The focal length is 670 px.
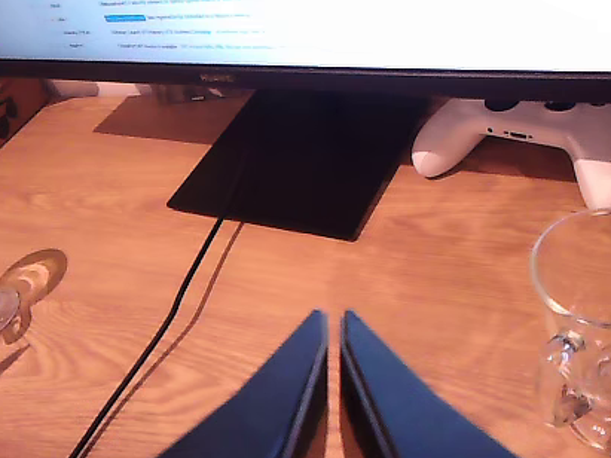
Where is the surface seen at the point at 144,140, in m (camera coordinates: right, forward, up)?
(-0.161, 0.679, 0.089)

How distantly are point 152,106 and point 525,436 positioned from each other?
0.523m

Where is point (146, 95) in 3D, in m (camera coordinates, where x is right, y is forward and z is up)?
(-0.176, 0.745, 0.148)

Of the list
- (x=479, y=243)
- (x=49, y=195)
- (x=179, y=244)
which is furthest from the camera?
(x=49, y=195)

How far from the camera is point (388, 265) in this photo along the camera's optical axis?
46.2 centimetres

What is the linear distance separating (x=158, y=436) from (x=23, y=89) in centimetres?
50.8

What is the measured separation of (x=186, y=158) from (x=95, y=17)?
0.549 feet

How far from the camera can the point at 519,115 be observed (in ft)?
1.497

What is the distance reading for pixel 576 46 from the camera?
1.099ft

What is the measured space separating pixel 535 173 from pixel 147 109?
0.425 meters

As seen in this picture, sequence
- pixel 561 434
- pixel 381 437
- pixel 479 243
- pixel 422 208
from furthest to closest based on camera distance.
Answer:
pixel 422 208 → pixel 479 243 → pixel 561 434 → pixel 381 437

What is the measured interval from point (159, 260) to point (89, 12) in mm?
197

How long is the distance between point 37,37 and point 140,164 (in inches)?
5.86

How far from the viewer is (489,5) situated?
0.342m

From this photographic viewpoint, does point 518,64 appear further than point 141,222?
No

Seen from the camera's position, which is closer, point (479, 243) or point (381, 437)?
point (381, 437)

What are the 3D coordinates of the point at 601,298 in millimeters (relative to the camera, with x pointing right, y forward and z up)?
(142, 326, -33)

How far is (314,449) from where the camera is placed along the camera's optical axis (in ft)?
0.365

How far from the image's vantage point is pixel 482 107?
18.73 inches

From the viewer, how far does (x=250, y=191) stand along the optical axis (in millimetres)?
559

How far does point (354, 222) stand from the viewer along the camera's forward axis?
0.494 metres

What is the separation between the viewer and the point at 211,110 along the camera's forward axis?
682mm

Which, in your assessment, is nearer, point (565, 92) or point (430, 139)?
point (565, 92)
